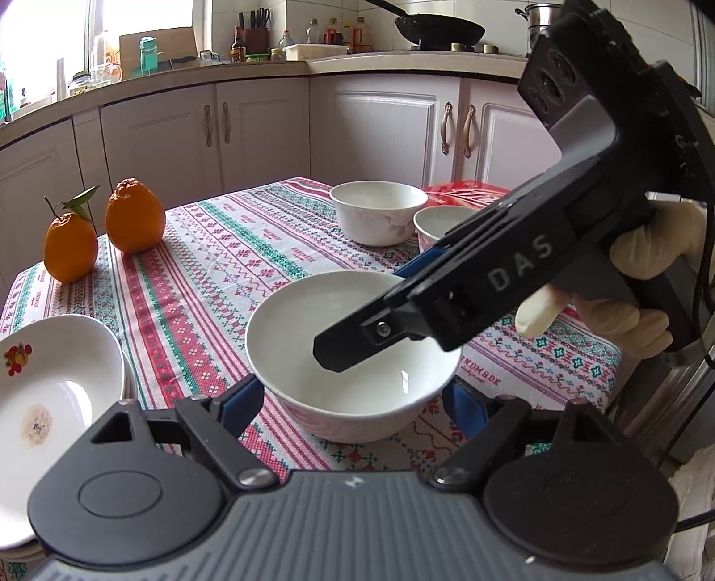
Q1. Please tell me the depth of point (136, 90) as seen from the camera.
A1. 64.9 centimeters

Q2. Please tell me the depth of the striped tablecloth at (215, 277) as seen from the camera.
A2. 31.1 centimeters

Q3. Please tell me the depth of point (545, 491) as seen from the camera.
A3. 5.0 centimeters

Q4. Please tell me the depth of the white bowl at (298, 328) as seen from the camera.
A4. 18.3 centimeters

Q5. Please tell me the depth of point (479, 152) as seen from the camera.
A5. 76.1 centimeters

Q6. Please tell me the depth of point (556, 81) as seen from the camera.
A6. 10.2 centimeters

